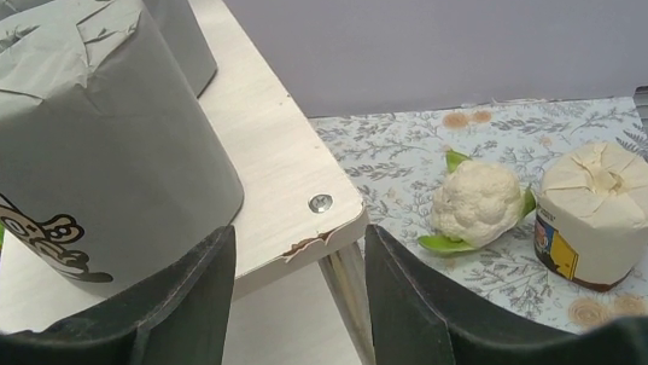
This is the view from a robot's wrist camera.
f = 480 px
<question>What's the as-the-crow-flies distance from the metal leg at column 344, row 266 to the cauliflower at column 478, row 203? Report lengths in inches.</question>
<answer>13.4</answer>
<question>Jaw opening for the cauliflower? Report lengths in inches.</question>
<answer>4.1</answer>
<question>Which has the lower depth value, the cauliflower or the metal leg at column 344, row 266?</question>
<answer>metal leg</answer>
